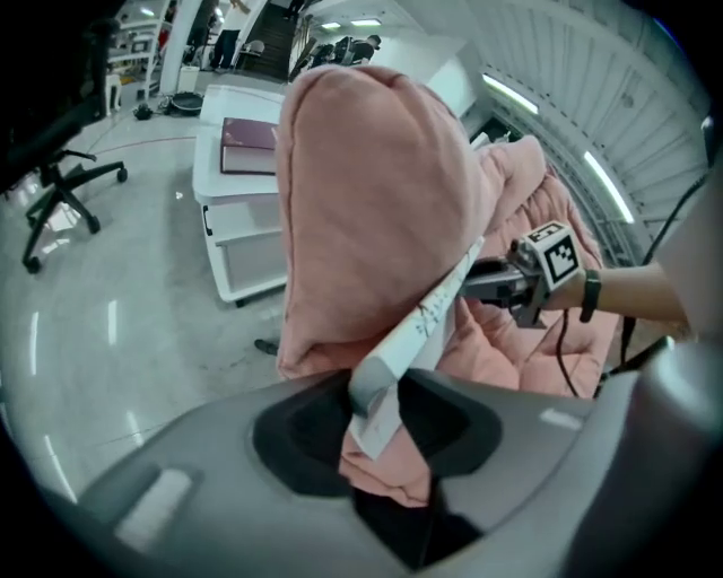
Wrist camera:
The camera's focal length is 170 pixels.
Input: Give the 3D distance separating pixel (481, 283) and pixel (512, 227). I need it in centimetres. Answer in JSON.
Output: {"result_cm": 29.5}
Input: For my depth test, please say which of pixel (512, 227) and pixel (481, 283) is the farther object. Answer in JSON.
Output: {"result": "pixel (512, 227)"}
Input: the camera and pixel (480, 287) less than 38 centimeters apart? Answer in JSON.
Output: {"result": true}
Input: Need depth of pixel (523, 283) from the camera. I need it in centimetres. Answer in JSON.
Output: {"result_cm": 19.3}
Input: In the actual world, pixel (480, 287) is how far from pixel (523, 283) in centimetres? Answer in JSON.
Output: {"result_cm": 6.7}
